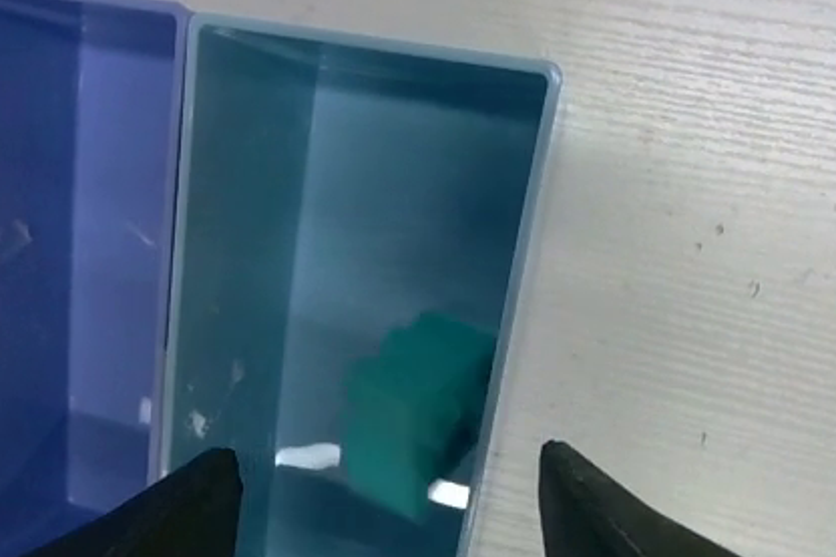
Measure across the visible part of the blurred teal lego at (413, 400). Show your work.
Physical size ≈ 6.0 cm
Edges: (392, 511), (431, 311)
Size in pixels = √((431 − 392)² + (511 − 311)²) = 204 px
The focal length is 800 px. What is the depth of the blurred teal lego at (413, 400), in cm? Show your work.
Distance from the camera = focal length × physical size ÷ size in pixels = 800 × 6.0 ÷ 204 = 23.5 cm
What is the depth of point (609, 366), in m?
0.227
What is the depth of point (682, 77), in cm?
20.4
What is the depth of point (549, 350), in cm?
22.9
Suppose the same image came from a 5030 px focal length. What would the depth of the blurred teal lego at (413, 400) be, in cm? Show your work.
Distance from the camera = focal length × physical size ÷ size in pixels = 5030 × 6.0 ÷ 204 = 147.9 cm
